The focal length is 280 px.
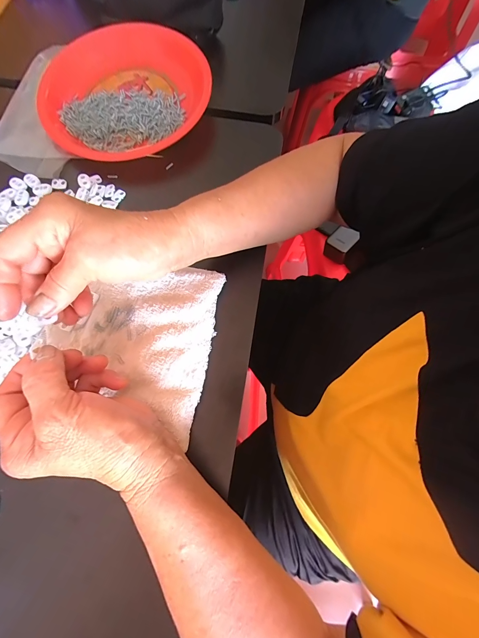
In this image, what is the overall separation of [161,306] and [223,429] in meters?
0.137

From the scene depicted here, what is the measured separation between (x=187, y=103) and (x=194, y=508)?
18.83 inches

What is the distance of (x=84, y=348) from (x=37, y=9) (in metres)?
0.650

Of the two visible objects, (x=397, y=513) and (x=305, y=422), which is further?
(x=305, y=422)

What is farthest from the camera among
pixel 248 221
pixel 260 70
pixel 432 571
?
pixel 260 70

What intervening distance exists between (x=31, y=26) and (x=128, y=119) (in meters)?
0.373

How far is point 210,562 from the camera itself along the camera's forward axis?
0.188 metres

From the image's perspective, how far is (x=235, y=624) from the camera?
0.178 m

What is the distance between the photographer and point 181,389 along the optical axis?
0.265 m

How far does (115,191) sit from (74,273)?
8.35 inches

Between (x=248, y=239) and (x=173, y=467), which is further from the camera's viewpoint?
(x=248, y=239)

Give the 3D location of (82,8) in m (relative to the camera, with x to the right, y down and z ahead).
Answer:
(-0.283, -0.562, 0.504)

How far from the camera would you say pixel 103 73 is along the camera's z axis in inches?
15.55

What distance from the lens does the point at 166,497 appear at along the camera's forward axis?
0.190 m

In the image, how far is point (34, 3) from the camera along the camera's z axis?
1.605 ft

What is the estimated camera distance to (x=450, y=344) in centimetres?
18.9

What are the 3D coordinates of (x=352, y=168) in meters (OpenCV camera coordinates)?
(0.114, -0.152, 0.282)

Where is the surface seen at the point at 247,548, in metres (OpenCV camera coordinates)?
(0.006, 0.169, 0.205)

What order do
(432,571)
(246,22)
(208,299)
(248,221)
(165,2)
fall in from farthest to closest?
(246,22)
(165,2)
(208,299)
(248,221)
(432,571)

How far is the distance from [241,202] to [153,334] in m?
0.153

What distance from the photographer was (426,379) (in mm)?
198

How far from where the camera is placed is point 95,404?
0.188m

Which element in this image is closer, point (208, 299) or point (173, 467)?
point (173, 467)
